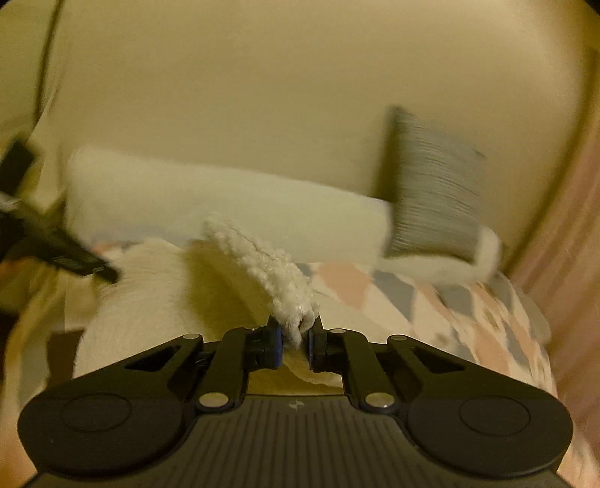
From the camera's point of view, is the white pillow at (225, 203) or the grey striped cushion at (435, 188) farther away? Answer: the grey striped cushion
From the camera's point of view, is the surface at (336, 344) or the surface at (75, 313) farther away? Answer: the surface at (75, 313)
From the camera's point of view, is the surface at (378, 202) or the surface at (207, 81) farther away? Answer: the surface at (378, 202)
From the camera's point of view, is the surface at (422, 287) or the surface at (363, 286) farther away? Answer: the surface at (422, 287)
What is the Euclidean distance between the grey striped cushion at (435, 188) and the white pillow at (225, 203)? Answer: 52 centimeters
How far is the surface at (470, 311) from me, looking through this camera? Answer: 64 centimeters
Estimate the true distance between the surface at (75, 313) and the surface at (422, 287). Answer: 73 centimeters
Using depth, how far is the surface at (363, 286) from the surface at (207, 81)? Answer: 59 centimeters
